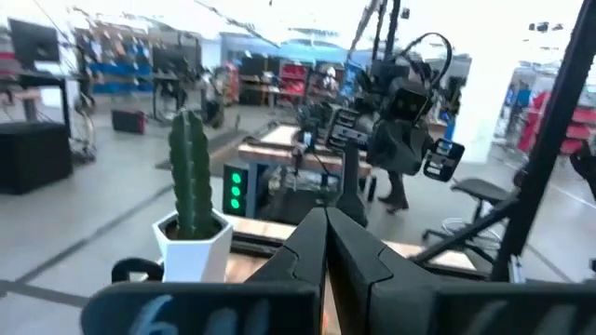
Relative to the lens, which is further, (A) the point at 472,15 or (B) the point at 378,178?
(A) the point at 472,15

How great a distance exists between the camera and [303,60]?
509.5 centimetres

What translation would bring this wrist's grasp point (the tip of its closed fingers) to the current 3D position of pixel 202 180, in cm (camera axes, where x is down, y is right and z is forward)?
(0.0, -18.6, 43.2)

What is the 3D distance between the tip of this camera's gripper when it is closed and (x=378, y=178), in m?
3.772

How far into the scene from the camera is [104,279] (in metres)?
1.839

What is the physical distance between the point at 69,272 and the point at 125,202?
3.499 feet

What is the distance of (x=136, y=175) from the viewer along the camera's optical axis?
11.570 ft

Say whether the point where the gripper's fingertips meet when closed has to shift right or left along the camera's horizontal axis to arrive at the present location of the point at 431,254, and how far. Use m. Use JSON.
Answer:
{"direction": "right", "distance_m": 0.287}

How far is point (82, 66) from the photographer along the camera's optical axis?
401.9 cm

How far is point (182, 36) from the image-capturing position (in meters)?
5.075

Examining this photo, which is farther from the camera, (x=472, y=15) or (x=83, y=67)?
(x=472, y=15)

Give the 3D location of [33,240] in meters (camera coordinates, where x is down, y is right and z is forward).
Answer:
(0.505, -1.913, 2.143)

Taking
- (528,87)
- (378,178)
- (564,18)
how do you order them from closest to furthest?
1. (378,178)
2. (564,18)
3. (528,87)

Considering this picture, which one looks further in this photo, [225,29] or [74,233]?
[225,29]

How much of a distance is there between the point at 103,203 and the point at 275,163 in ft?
6.611

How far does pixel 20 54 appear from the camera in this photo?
10.490 ft

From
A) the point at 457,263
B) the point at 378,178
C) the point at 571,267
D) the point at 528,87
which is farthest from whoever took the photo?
the point at 528,87

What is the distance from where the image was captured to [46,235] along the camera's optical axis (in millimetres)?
2206

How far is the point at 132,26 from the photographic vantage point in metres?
4.922

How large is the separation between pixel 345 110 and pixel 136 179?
3.569 m

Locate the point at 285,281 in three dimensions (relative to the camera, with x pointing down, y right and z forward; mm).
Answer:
(22, -3, 59)

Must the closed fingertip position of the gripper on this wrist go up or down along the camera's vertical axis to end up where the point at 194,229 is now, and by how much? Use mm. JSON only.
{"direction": "down", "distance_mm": 89}

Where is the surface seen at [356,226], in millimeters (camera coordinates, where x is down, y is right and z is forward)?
(16, 16, 88)

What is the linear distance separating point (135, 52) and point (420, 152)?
578.8 centimetres

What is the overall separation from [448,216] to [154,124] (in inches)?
199.85

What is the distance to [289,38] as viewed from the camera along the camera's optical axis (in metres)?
4.980

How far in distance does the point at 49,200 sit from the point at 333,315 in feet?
10.398
